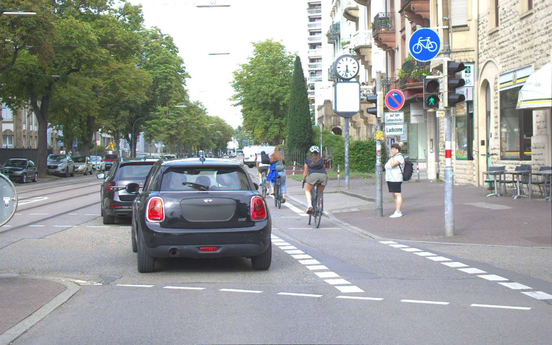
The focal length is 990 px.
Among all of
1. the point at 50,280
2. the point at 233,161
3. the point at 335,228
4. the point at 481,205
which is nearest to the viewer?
the point at 50,280

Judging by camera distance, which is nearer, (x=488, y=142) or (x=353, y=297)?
(x=353, y=297)

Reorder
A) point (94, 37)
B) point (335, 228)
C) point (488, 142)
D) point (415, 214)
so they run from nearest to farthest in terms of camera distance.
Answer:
point (335, 228)
point (415, 214)
point (488, 142)
point (94, 37)

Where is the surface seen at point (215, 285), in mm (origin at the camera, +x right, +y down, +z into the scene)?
(-681, 1337, 11384)

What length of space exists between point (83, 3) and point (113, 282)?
53.9 m

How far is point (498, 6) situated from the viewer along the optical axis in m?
32.1

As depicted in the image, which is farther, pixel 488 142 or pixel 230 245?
pixel 488 142

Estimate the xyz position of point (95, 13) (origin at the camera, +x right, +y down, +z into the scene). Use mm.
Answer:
(-11877, -10310, 65656)

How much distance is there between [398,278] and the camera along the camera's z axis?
1194cm

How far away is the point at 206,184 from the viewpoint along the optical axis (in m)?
12.2

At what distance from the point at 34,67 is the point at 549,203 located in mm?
42690

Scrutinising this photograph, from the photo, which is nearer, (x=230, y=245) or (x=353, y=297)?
(x=353, y=297)

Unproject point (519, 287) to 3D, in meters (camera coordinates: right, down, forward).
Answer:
(2.74, 1.31, 11.04)

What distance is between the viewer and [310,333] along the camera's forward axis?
27.5ft

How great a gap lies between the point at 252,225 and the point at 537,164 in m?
18.1

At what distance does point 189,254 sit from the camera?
38.2ft

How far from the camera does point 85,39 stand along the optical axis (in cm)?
5904

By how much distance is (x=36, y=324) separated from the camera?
8659mm

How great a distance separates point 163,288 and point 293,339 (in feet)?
10.6

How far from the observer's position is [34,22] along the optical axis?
50773 millimetres

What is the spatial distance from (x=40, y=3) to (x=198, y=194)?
136 ft

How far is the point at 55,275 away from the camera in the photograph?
39.6 ft

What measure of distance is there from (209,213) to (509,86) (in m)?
21.0
